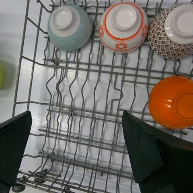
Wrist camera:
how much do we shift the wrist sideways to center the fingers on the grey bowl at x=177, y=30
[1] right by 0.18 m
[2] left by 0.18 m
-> 1
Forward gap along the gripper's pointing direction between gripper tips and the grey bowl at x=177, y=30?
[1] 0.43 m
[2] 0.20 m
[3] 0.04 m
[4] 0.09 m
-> 2
